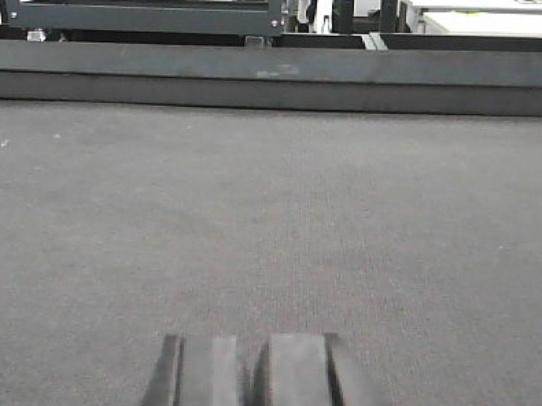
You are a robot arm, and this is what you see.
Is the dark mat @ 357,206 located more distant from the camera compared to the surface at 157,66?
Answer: nope
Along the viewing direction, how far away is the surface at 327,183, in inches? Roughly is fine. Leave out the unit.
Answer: 27
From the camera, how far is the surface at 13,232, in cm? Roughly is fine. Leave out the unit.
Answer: 55
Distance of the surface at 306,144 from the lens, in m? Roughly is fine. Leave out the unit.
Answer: 0.81
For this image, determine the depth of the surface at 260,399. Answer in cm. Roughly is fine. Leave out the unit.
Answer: 10
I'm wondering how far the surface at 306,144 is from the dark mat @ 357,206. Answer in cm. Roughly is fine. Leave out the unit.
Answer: 20
